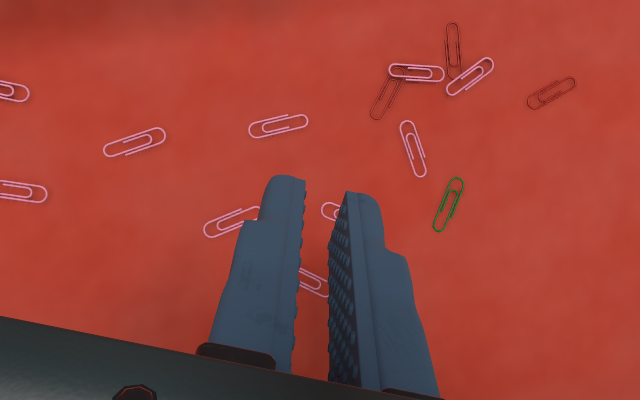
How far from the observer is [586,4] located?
251 millimetres

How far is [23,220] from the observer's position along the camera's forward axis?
0.719 ft

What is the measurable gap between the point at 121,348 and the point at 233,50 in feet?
0.623

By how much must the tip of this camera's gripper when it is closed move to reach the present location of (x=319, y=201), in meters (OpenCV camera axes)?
(0.000, -0.003, 0.082)

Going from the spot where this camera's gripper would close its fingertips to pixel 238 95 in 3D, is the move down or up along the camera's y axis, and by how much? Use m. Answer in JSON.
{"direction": "up", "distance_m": 0.051}

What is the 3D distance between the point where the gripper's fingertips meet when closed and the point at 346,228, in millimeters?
22

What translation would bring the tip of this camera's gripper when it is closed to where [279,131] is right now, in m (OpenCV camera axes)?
(-0.018, -0.035, 0.079)

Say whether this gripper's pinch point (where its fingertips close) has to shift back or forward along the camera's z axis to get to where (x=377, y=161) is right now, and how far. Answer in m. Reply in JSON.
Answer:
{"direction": "forward", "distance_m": 0.085}

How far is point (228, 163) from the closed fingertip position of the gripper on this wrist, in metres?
0.089

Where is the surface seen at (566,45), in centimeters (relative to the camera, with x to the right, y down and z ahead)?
(12.1, -7.6, 25.0)

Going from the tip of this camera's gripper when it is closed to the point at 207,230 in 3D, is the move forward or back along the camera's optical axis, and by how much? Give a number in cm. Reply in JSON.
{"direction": "forward", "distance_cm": 7.6}

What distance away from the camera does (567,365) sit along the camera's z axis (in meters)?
0.248

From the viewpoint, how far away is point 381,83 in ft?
0.783

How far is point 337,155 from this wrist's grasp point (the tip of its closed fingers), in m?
0.087

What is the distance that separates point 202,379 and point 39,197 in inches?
7.61

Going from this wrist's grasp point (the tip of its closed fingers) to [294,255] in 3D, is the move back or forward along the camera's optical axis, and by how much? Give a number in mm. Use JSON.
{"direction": "back", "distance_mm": 41}

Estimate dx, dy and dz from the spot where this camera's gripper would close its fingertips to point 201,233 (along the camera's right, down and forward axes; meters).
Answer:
(-0.052, 0.011, 0.075)

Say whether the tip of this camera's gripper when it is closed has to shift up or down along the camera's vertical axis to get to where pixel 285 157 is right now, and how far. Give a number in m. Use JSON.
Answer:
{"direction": "up", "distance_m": 0.023}

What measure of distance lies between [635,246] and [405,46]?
0.151 m

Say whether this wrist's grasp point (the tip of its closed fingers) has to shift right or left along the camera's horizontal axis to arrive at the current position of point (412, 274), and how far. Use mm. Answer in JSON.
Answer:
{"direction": "right", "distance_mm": 44}
